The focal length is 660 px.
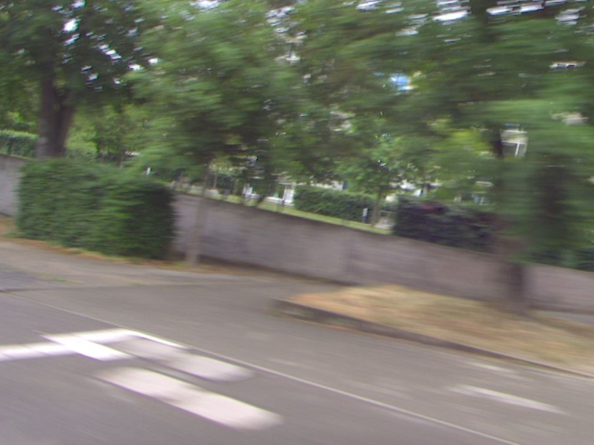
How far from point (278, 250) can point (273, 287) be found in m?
3.52

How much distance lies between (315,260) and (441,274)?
10.0 feet

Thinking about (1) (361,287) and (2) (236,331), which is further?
(1) (361,287)

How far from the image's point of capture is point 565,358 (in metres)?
8.13

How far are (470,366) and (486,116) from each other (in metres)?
5.01

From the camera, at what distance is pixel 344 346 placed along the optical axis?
7.81 meters

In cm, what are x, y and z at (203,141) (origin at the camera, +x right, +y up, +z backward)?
(-176, 153, -1353)

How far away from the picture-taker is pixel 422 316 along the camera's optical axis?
9.61m

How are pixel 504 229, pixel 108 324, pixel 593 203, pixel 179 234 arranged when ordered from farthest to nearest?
1. pixel 179 234
2. pixel 504 229
3. pixel 593 203
4. pixel 108 324

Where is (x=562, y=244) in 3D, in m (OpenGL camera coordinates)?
(3.80, -0.30, -9.05)

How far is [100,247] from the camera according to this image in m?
15.0

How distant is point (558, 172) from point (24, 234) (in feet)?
42.7

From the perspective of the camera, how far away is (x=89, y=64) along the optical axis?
1737 centimetres

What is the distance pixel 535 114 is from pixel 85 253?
428 inches

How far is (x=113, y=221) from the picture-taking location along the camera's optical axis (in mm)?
14639

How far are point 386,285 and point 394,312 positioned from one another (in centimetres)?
331

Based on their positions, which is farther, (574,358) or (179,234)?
(179,234)

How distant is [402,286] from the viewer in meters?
13.7

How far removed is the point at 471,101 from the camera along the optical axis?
1095 cm

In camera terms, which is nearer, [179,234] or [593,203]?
[593,203]

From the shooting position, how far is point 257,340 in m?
7.68

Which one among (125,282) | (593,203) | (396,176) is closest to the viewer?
(593,203)

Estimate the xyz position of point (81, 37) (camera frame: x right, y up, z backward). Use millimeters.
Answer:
(-5892, 4961, -19978)
